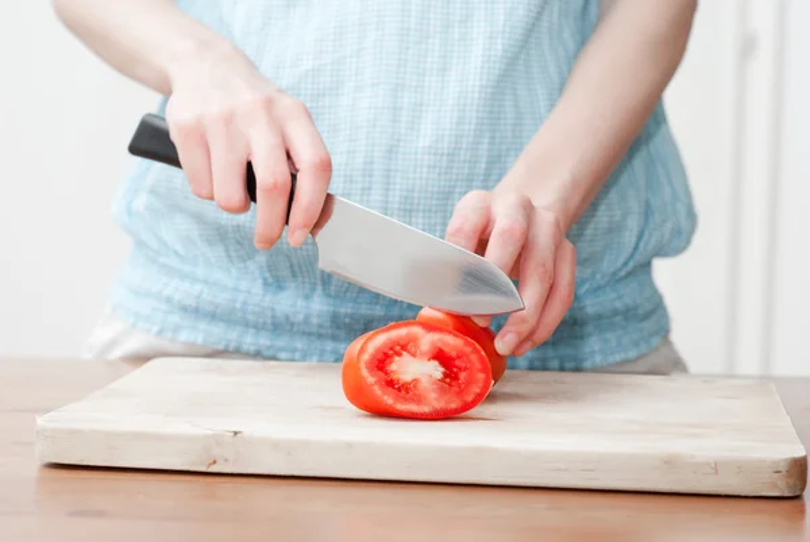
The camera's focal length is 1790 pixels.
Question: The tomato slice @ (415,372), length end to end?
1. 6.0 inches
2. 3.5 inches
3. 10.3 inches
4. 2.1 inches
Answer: 2. 3.5 inches

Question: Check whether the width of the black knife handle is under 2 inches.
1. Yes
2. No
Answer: 1. Yes

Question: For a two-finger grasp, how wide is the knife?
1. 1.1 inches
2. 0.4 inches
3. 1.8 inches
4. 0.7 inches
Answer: 3. 1.8 inches

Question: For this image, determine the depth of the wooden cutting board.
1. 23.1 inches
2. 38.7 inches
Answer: 2. 38.7 inches

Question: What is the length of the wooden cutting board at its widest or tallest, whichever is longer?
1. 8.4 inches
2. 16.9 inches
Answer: 2. 16.9 inches

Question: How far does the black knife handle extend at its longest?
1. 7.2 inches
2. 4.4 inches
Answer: 2. 4.4 inches

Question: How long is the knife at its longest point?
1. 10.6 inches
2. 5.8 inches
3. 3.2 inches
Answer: 1. 10.6 inches

